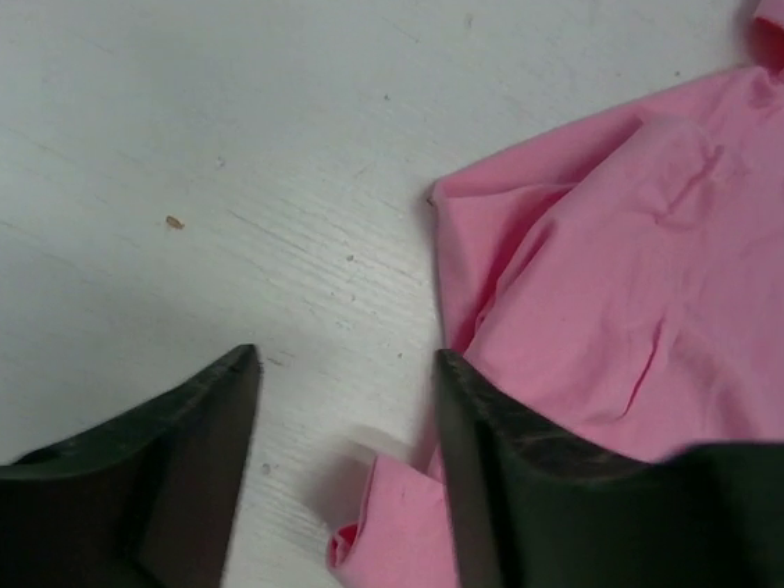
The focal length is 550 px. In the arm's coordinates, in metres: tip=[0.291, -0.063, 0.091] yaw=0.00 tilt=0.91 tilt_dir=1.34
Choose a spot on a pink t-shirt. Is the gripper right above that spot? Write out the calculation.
Pink t-shirt: at (652, 280)
Where the gripper would land: (296, 338)
Gap right in the picture ≈ 0.175 m
Gap up in the picture ≈ 0.026 m
Picture right, in the arm's axes = (cos(yaw), sin(yaw)) = (cos(0.00), sin(0.00)) = (1.000, 0.000)
Picture up, in the arm's axes = (-sin(yaw), cos(yaw)) = (0.000, 1.000)
Move = gap right · picture right + gap up · picture up = 0.175 · (1.000, 0.000) + 0.026 · (0.000, 1.000) = (0.175, 0.026) m
Goal = tip + move = (0.291, -0.063) + (0.175, 0.026) = (0.466, -0.037) m
Distance to move = √(0.175² + 0.026²) = 0.177 m
Lined up (within 0.02 m)? 0.177 ≥ 0.02, so no
